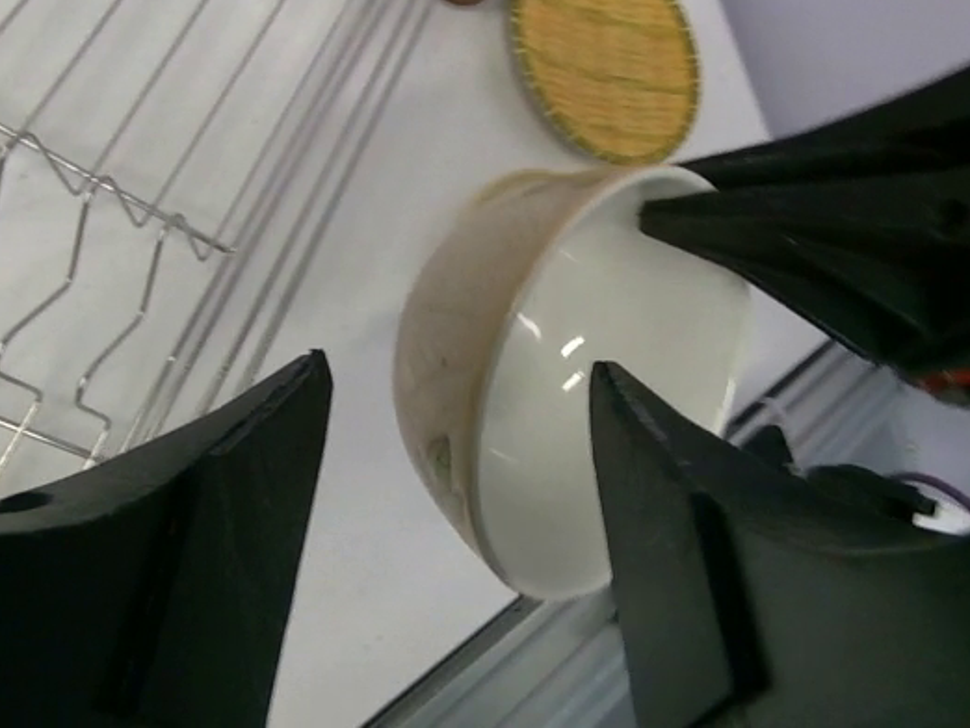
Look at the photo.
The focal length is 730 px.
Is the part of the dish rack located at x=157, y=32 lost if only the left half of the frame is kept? no
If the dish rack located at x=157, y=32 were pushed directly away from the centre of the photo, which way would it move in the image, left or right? left
